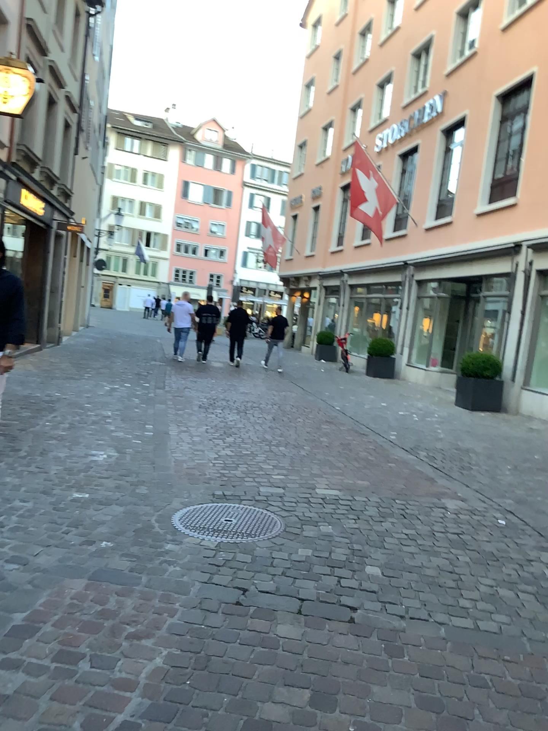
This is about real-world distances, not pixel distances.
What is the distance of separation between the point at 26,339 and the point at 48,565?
2005mm

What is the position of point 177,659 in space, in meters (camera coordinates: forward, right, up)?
(2.29, -0.36, -1.14)

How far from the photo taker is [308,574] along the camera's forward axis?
126 inches

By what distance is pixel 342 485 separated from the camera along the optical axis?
4965 millimetres

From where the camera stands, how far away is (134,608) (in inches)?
104

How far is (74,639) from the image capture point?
2.35m

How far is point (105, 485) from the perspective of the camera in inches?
169

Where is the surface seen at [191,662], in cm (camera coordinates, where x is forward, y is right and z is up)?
(228, -31, -114)

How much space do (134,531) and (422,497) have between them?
2.37m

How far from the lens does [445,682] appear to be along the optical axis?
2330mm

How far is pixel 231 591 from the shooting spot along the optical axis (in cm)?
292

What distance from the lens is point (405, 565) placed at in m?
3.46

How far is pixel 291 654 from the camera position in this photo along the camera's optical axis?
94.7 inches

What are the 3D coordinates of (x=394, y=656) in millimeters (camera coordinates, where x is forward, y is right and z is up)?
(2469, 490, -1212)
